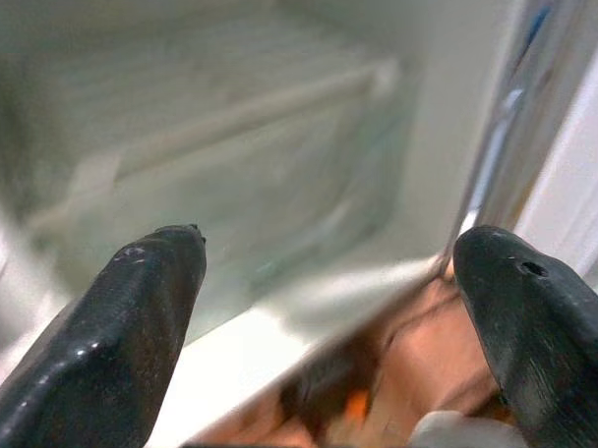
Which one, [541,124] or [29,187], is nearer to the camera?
[29,187]

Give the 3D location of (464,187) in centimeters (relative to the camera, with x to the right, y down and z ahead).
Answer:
(18.4, -4.1, 44.0)

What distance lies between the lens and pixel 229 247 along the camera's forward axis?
36.0cm

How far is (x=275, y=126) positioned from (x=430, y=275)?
1.015 ft

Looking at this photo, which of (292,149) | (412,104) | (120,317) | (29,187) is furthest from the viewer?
(412,104)

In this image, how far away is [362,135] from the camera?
387 mm

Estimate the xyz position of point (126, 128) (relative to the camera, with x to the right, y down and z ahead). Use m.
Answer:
(-0.133, -0.074, 0.307)

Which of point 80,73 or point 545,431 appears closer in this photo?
point 545,431

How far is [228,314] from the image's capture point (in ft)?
1.357

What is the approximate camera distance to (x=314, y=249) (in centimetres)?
45.0

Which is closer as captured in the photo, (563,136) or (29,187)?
(29,187)

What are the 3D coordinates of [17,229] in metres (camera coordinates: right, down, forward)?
(-0.169, 0.003, 0.240)

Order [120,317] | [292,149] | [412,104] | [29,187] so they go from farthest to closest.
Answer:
[412,104] → [292,149] → [29,187] → [120,317]

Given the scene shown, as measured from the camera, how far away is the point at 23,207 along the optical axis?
0.248 m

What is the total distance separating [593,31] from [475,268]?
0.312 metres

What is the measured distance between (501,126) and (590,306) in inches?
14.18

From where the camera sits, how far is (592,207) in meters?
0.343

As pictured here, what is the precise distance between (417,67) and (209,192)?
0.815 ft

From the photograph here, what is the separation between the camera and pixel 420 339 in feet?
1.658

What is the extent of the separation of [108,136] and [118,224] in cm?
7.6

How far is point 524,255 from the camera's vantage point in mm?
78

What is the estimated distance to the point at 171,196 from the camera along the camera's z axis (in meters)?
0.286

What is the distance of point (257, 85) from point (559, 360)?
12.99 inches
